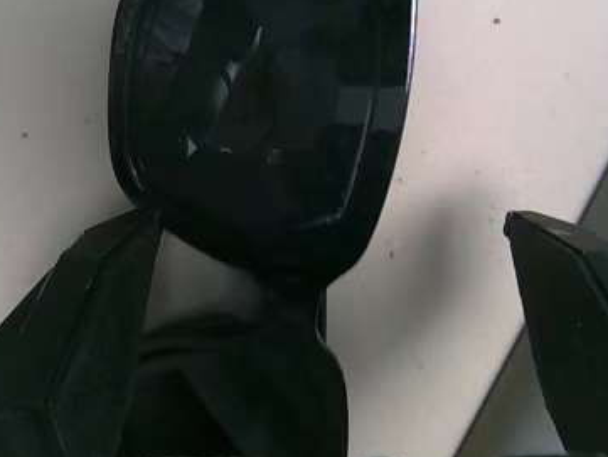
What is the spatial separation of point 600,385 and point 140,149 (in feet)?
0.263

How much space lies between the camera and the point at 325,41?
0.106m

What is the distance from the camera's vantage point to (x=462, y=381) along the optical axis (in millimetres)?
176

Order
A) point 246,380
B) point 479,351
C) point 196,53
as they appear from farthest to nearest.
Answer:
point 479,351
point 246,380
point 196,53

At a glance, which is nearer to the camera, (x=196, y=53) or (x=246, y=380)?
(x=196, y=53)

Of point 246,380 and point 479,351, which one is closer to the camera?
point 246,380

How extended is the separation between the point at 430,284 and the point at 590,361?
6.6 centimetres

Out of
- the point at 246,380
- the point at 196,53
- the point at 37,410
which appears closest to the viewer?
the point at 37,410

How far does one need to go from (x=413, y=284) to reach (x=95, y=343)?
0.088m

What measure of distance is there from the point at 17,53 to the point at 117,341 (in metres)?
0.054

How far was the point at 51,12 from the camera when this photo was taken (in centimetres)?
11.0

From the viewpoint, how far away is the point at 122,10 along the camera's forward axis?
111 millimetres

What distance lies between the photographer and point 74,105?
119mm

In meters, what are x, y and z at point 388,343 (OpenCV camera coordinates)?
(0.020, 0.027, 0.164)

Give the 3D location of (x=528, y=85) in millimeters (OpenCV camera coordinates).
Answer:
(48, -31, 142)

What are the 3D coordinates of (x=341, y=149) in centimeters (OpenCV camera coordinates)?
(0.6, -1.4, 11.3)

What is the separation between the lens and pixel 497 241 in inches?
6.27

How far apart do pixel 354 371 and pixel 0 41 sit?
0.109m

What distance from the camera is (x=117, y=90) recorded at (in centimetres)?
11.4

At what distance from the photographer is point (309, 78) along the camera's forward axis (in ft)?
0.356

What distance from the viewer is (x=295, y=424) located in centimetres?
13.5

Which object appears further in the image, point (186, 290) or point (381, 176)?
point (186, 290)
